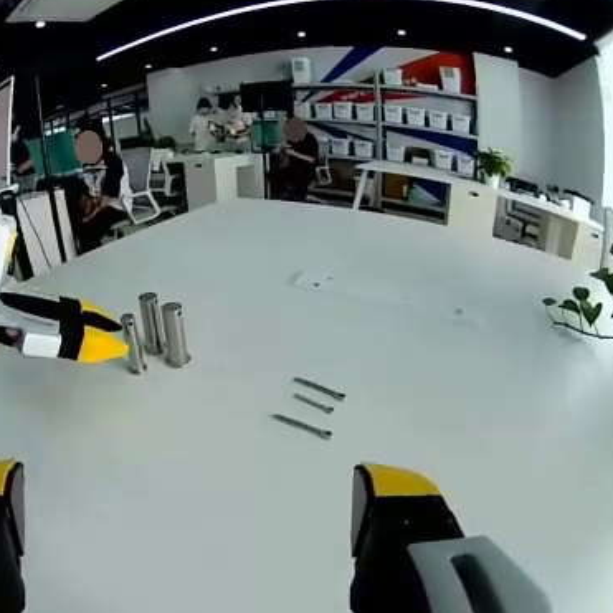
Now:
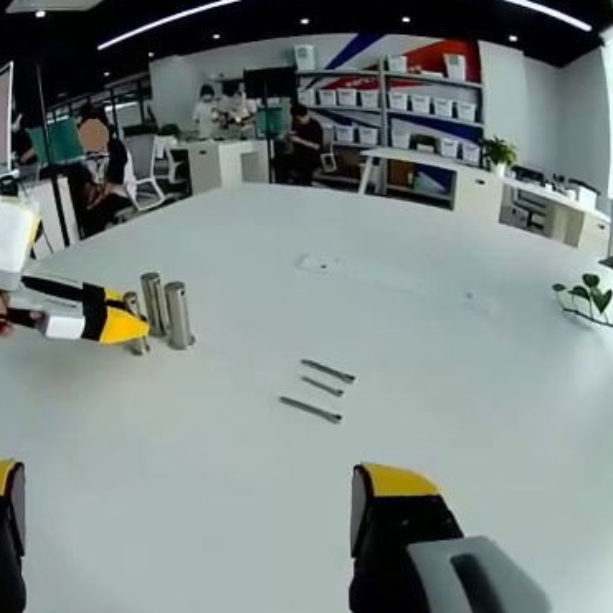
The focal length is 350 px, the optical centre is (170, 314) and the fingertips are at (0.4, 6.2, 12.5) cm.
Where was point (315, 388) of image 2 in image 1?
[307, 406]
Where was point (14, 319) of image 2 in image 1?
out of view
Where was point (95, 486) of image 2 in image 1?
[91, 501]
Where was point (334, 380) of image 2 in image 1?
[325, 398]
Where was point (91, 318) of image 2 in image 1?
[68, 336]
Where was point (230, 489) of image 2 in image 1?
[224, 504]
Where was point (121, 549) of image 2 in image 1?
[117, 561]
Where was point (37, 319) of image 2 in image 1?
[14, 337]
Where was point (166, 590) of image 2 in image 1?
[162, 601]
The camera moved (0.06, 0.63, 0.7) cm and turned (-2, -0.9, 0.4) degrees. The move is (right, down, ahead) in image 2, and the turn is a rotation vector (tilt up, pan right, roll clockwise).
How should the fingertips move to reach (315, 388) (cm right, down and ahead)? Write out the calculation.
In image 1: (307, 406)
Lens distortion: too large to triangulate
Depth by eye ≈ 26.8 cm
Right of the camera ≈ 12.0 cm
Down from the camera ≈ 6.2 cm
Offset = (right, down, depth) − fingertips = (12.0, 6.2, 26.8) − (0.4, 6.2, 12.5) = (11.6, 0.0, 14.3) cm
Is that point where the fingertips would close? no
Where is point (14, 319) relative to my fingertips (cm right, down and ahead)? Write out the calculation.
In image 1: out of view, so can't triangulate
Depth by eye ≈ 26.5 cm
Right of the camera ≈ -12.8 cm
Down from the camera ≈ 0.5 cm
Offset = (right, down, depth) − fingertips = (-12.8, 0.5, 26.5) − (0.4, 6.2, 12.5) = (-13.2, -5.7, 14.0) cm
Is that point where the fingertips would close? no
